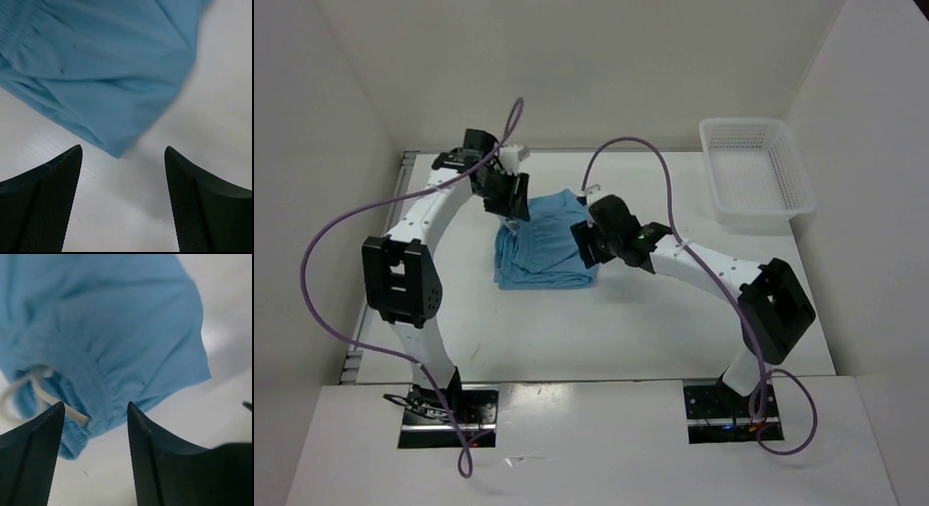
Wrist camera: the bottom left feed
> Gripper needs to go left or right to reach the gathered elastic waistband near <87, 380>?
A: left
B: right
A
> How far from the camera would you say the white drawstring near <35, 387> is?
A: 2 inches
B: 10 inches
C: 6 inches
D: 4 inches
B
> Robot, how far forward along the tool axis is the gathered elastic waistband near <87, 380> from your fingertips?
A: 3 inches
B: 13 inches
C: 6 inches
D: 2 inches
A
